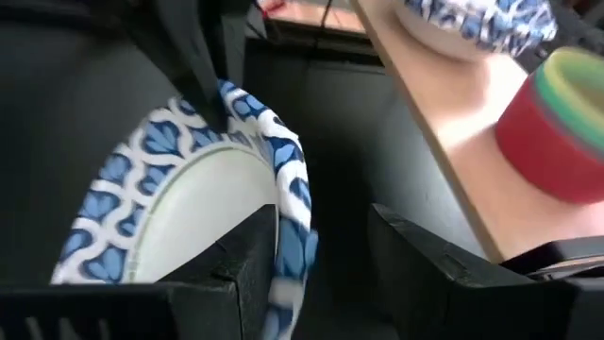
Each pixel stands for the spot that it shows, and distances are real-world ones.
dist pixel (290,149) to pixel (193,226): 7.5 centimetres
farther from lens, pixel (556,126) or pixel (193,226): pixel (556,126)
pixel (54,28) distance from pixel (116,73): 11.5 centimetres
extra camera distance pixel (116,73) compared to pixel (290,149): 27.7 centimetres
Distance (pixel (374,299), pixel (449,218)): 16.2 centimetres
